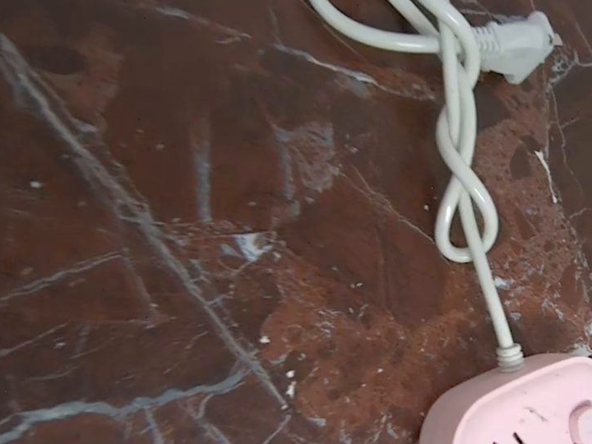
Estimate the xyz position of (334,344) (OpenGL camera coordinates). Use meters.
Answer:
(0.016, -0.046, -0.220)

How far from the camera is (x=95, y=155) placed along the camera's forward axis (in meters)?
0.207

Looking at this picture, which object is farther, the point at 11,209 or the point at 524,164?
the point at 524,164

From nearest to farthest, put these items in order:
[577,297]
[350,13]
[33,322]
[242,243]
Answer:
[33,322] → [242,243] → [350,13] → [577,297]

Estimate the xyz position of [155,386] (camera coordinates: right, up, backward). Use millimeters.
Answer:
(-45, -52, -201)

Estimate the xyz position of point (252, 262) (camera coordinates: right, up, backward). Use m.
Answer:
(-0.014, -0.015, -0.216)

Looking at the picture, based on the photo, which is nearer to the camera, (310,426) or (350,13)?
(310,426)

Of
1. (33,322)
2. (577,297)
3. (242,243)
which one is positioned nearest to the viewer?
(33,322)

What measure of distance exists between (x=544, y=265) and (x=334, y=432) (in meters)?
0.131

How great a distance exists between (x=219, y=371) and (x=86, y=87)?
0.317 feet

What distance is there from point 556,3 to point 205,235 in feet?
0.708

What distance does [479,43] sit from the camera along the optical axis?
0.233m

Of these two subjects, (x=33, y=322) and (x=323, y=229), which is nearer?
(x=33, y=322)

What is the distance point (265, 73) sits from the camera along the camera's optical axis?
9.00 inches

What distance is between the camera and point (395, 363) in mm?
226

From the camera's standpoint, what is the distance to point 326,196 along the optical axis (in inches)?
9.00

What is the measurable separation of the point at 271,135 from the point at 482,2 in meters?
0.127

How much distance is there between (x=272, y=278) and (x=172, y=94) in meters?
0.068

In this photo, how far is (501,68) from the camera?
0.247m

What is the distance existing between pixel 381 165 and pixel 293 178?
1.53 inches

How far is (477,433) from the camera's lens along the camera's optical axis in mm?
200

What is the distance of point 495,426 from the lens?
0.667ft

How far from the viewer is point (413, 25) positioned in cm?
24.5
